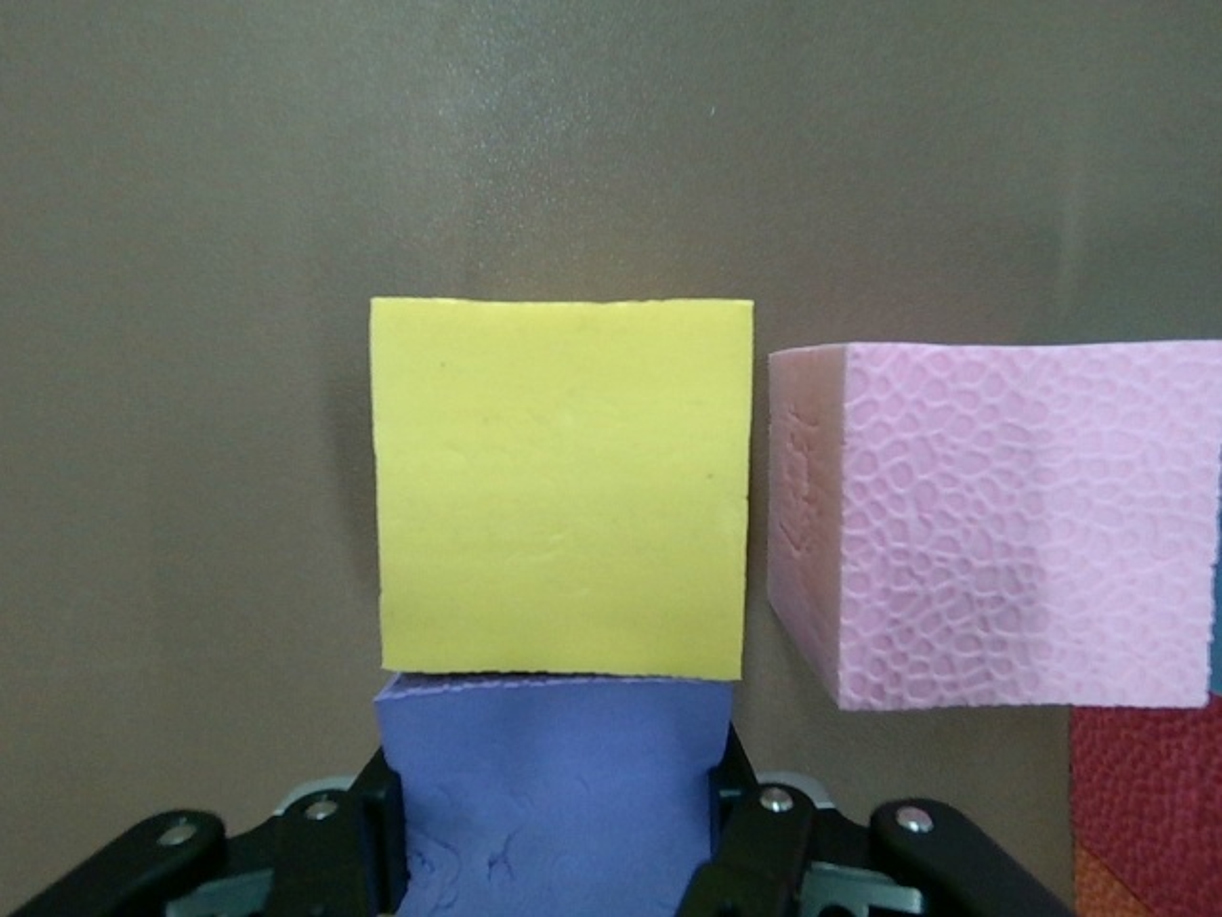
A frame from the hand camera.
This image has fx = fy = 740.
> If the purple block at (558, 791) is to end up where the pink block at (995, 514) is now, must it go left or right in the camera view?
Right.
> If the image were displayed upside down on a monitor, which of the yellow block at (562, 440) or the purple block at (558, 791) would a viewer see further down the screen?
The yellow block.
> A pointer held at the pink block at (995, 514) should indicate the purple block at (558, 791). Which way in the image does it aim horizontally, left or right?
Left.
